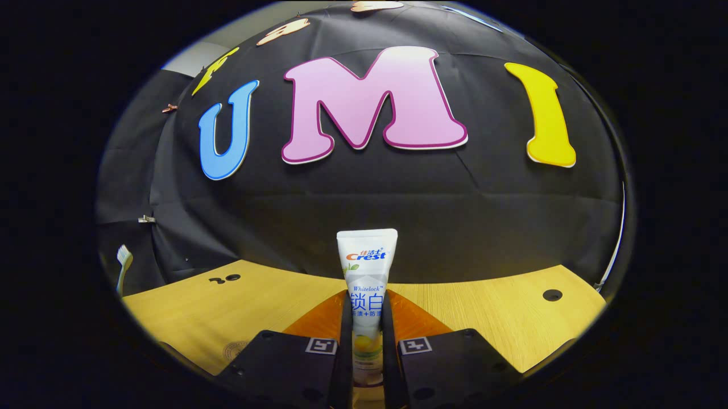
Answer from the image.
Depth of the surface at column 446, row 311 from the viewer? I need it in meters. Around 0.247 m.
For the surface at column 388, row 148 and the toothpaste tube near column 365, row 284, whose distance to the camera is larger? The surface at column 388, row 148 is further away.
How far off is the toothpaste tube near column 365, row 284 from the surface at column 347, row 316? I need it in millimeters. Just about 29 mm.
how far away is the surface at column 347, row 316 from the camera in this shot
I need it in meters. 0.094 m, roughly.
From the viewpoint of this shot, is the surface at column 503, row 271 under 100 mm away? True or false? false
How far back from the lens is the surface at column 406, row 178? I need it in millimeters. Somewhere near 296 mm.
